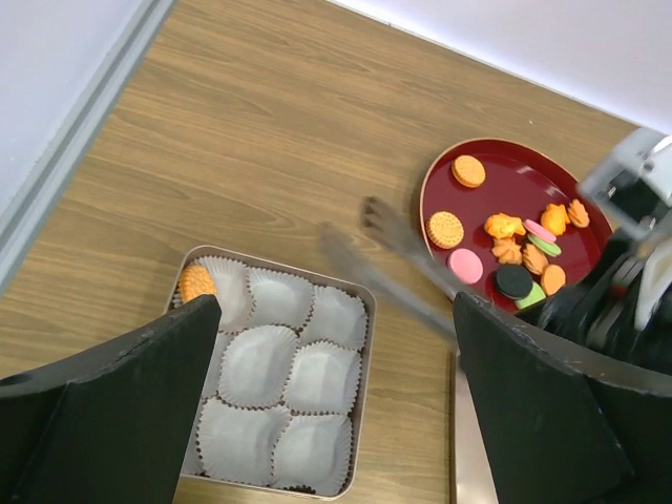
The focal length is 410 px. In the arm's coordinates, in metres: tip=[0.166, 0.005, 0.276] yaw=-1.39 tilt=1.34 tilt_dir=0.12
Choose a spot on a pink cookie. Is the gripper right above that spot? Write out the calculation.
Pink cookie: pixel (465, 263)
Spot straight below the gripper: (267, 389)
Gap right in the image ≈ 0.228 m
Gap up in the image ≈ 0.156 m
Image right, in the arm's axes = (cos(yaw), sin(yaw)) = (cos(-1.39), sin(-1.39)) = (0.180, -0.984)
Image up, in the arm's axes = (-sin(yaw), cos(yaw)) = (0.984, 0.180)
Move = gap right * image right + gap up * image up = 0.228 * (0.180, -0.984) + 0.156 * (0.984, 0.180) = (0.195, -0.196) m
Goal = tip + move = (0.166, 0.005) + (0.195, -0.196) = (0.361, -0.191) m
Distance to move = sqrt(0.195^2 + (-0.196)^2) = 0.276 m
Lined up (within 0.02 m)? 0.276 >= 0.02, so no
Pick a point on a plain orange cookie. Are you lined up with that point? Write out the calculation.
Plain orange cookie: pixel (553, 278)
Spot straight below the gripper: (267, 389)
Gap right in the image ≈ 0.345 m
Gap up in the image ≈ 0.143 m
Image right, in the arm's axes = (cos(yaw), sin(yaw)) = (cos(-1.39), sin(-1.39)) = (0.180, -0.984)
Image up, in the arm's axes = (-sin(yaw), cos(yaw)) = (0.984, 0.180)
Move = gap right * image right + gap up * image up = 0.345 * (0.180, -0.984) + 0.143 * (0.984, 0.180) = (0.203, -0.314) m
Goal = tip + move = (0.166, 0.005) + (0.203, -0.314) = (0.369, -0.309) m
Distance to move = sqrt(0.203^2 + (-0.314)^2) = 0.374 m
Lined up (within 0.02 m)? 0.374 >= 0.02, so no
